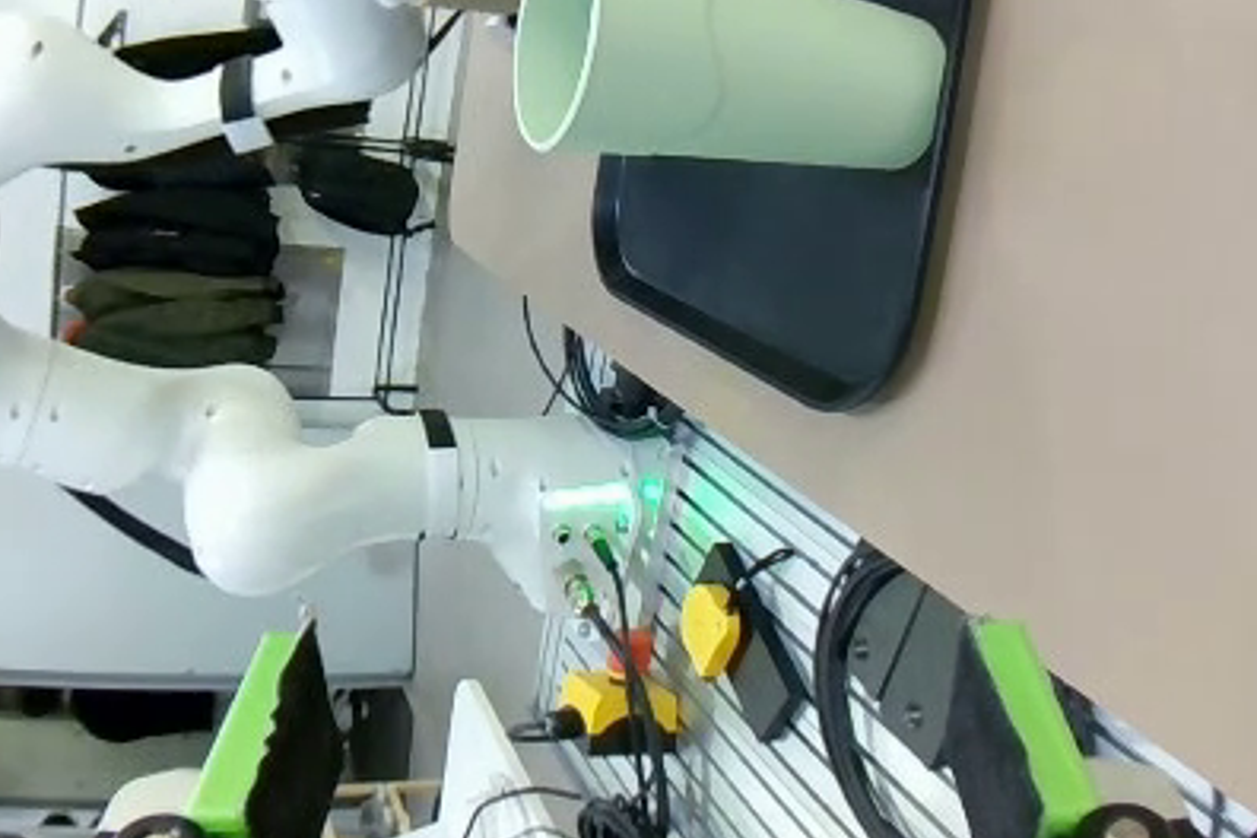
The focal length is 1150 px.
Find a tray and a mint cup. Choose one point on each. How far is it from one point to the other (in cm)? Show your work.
Tray: at (779, 265), depth ≈ 56.5 cm
Mint cup: at (658, 49), depth ≈ 38.5 cm
Offset in the image plane ≈ 9.3 cm
Depth offset = 56.5 - 38.5 = 18.0 cm
Distance = sqrt(offset in the image plane^2 + depth offset^2) = sqrt(9.3^2 + 18.0^2) = 20.3 cm
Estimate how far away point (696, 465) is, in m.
0.942
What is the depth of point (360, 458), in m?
0.940
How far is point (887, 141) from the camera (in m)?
0.448
